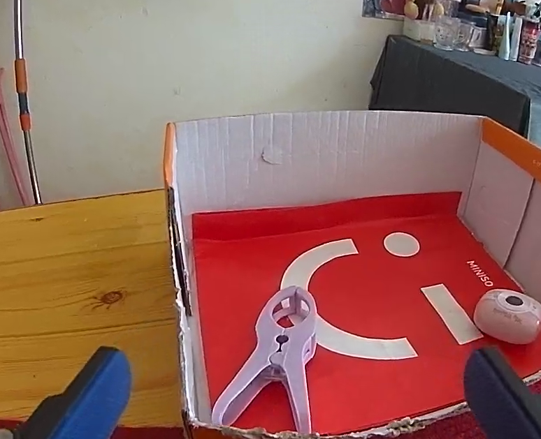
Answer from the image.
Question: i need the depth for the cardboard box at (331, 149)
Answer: Its depth is about 34.8 centimeters.

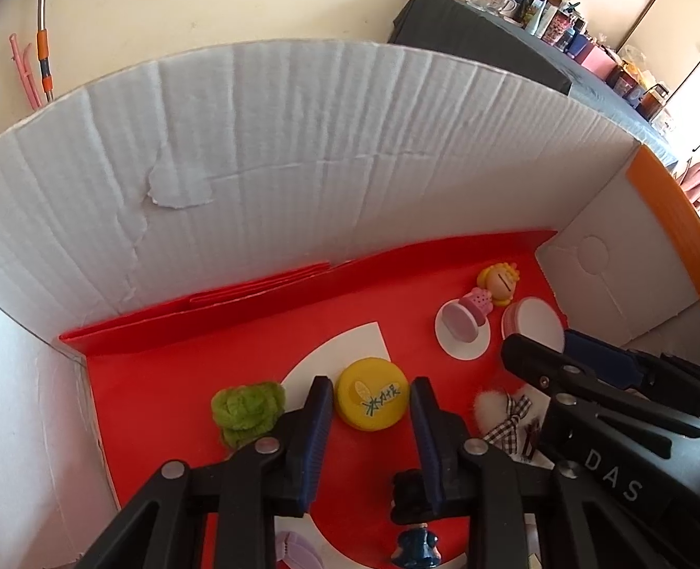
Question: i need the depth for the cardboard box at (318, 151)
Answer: Its depth is about 7.7 centimeters.

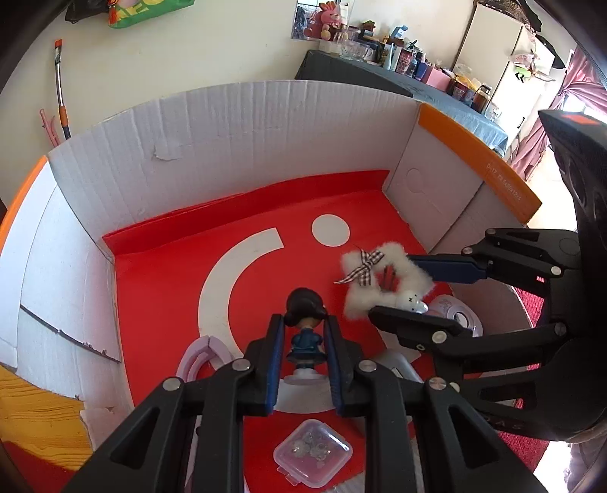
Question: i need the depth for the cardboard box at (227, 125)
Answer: Its depth is about 11.7 centimeters.

